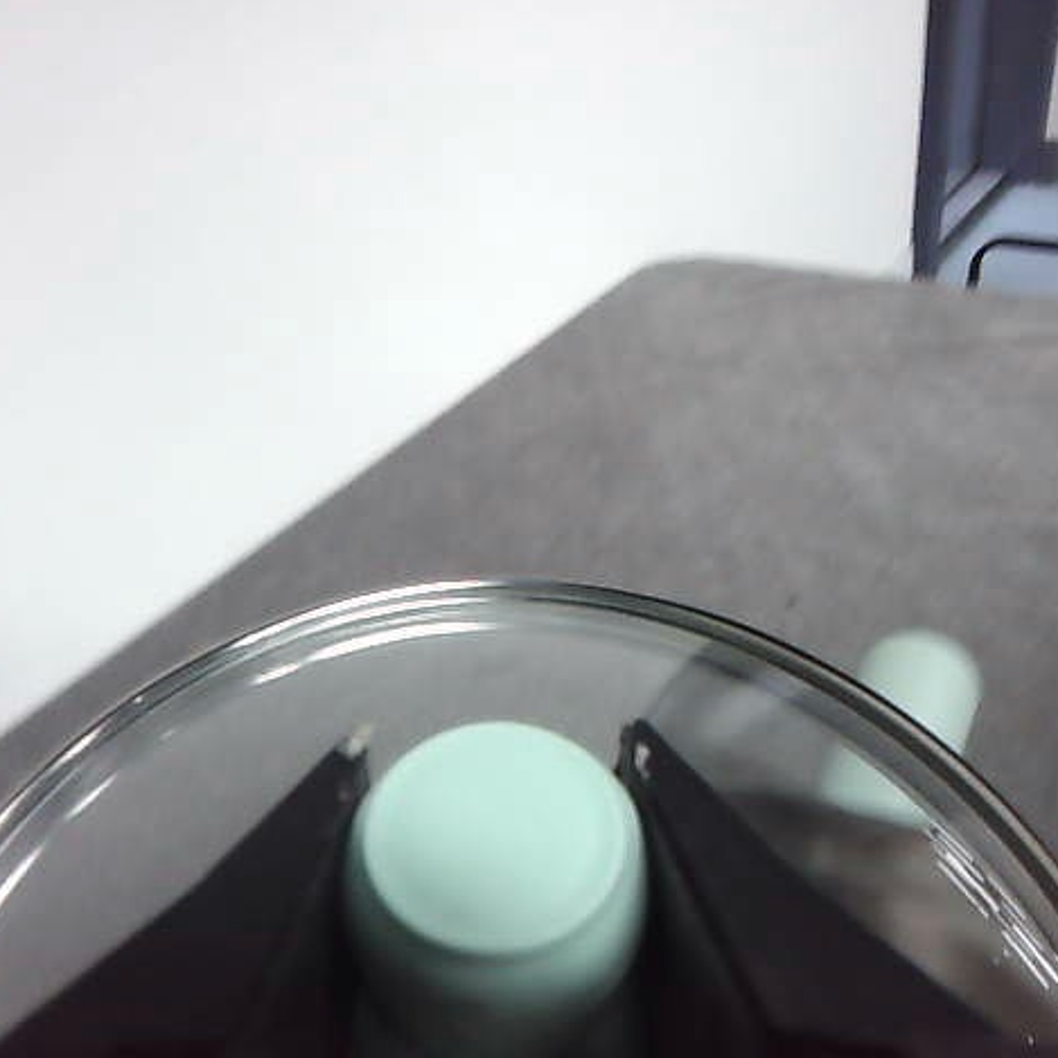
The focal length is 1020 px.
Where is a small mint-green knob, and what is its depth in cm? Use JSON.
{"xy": [495, 853], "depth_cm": 9.6}
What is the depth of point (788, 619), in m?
0.483
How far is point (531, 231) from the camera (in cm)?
72.4
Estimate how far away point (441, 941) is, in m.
0.091
